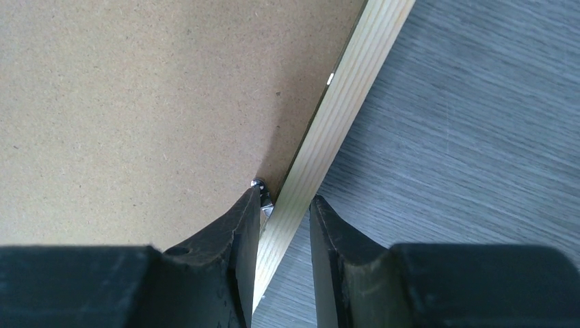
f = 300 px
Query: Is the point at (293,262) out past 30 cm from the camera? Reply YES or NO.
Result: NO.
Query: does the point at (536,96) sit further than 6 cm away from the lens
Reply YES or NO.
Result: YES.
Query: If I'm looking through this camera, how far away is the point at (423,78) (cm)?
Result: Around 12.9 cm.
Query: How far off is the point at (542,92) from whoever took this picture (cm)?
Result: Around 12.4 cm.
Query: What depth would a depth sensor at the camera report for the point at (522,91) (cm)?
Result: Around 12.5 cm.
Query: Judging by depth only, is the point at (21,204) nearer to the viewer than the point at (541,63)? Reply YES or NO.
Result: NO.
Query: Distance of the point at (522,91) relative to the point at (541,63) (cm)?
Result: Around 1.2 cm.
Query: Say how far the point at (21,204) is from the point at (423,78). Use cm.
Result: Around 23.9 cm.
